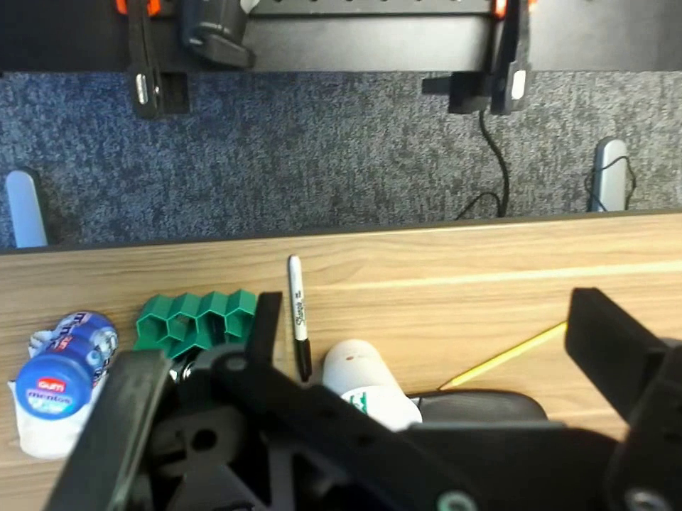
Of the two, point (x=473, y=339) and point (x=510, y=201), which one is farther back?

point (x=510, y=201)

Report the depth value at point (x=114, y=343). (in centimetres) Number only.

47.9

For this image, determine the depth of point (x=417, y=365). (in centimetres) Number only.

53.5

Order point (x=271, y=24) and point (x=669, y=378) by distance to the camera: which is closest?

point (x=669, y=378)

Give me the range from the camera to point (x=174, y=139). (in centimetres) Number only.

116.7

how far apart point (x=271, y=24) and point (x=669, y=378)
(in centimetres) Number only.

36.4

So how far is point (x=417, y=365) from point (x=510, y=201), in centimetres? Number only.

84.6

